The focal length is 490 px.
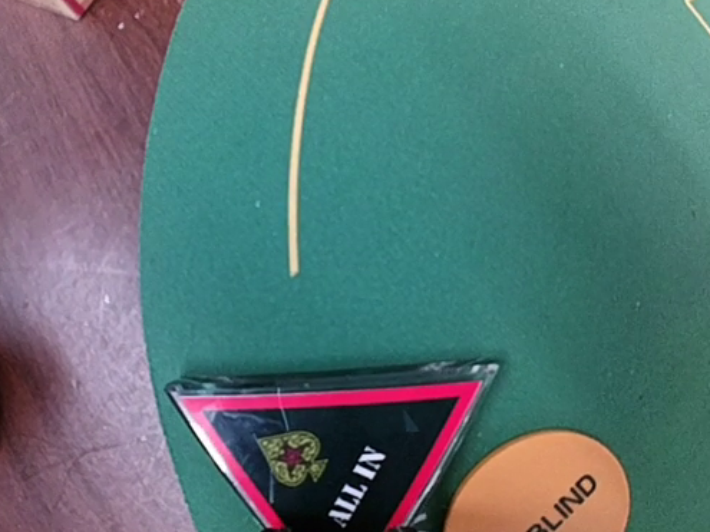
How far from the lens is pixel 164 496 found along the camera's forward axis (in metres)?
0.10

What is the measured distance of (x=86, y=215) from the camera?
0.349ft

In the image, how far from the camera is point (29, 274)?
0.10m

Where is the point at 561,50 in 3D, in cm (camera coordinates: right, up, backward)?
(5.3, 5.5, -10.9)

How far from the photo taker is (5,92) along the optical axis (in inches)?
4.27

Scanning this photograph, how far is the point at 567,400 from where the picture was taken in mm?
104

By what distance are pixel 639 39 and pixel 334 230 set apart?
0.10m

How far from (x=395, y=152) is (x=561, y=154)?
1.58 inches

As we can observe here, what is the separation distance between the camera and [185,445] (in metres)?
0.10

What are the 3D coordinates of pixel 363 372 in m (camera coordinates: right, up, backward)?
(0.002, -0.022, -0.101)

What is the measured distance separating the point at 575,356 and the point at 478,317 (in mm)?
26

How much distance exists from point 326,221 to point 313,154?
16 mm

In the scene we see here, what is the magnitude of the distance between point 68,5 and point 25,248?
6.7cm

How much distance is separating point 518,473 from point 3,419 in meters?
0.13

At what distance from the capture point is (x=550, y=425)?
103 mm

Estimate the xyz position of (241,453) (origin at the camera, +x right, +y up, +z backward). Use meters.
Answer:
(-0.023, -0.039, -0.095)

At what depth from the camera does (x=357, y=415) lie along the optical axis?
0.09 m

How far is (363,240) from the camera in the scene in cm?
10.5
